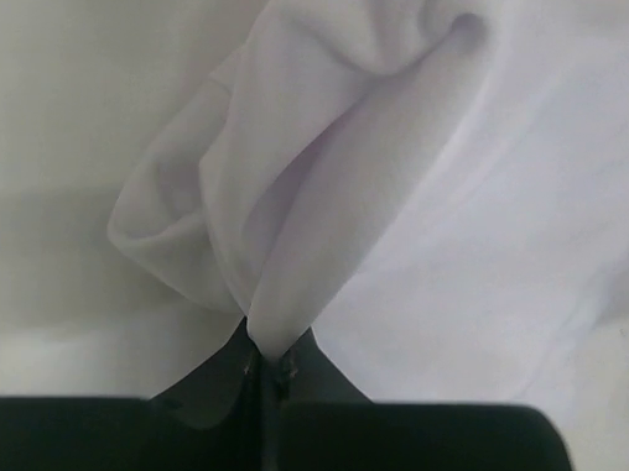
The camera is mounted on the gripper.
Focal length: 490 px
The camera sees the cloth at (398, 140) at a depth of 15.1 centimeters.
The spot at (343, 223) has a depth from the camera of 14.4 centimeters.
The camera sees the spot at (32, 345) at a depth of 14.0 centimeters.
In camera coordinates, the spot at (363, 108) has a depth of 15.2 centimeters.
